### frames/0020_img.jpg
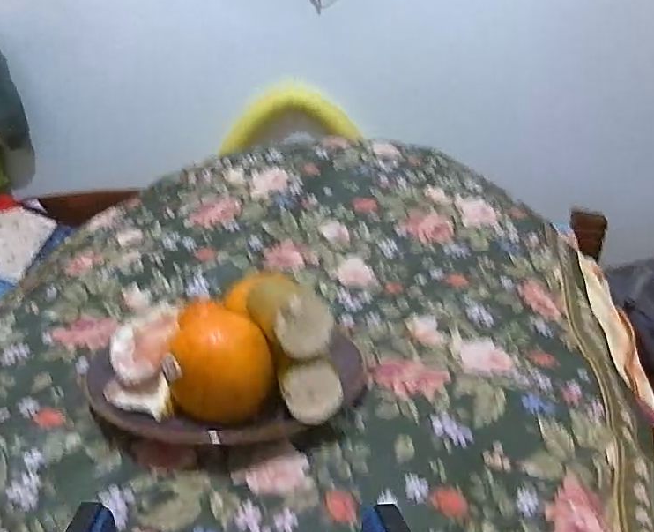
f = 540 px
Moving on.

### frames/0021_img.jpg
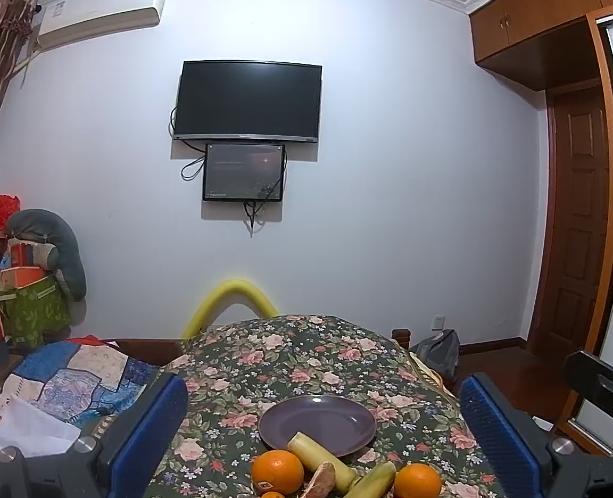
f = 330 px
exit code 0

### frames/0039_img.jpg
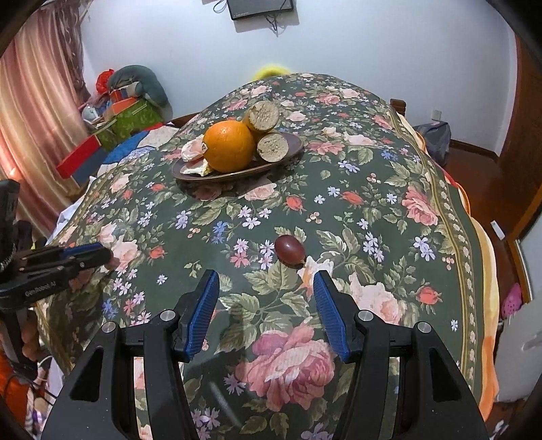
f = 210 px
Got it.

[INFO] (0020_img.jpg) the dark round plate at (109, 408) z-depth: 31 centimeters
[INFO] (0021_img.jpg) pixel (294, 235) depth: 172 centimeters
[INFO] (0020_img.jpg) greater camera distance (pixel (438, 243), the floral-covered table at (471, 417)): pixel (438, 243)
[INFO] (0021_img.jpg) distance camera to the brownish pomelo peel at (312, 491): 30 centimeters
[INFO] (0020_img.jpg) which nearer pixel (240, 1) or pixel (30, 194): pixel (240, 1)
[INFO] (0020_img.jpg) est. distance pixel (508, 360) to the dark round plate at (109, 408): 30 centimeters
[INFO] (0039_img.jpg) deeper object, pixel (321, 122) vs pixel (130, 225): pixel (321, 122)
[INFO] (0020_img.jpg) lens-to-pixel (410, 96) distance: 147 centimeters
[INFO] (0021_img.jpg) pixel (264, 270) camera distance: 171 centimeters
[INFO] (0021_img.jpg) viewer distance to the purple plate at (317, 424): 50 centimeters
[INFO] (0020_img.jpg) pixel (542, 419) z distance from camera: 34 centimeters
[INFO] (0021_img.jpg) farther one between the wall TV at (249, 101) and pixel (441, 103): pixel (441, 103)
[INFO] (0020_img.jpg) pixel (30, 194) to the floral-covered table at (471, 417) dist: 181 centimeters
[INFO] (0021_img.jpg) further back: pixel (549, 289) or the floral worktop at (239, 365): pixel (549, 289)
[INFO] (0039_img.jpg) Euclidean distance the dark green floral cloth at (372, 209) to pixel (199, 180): 19 centimeters
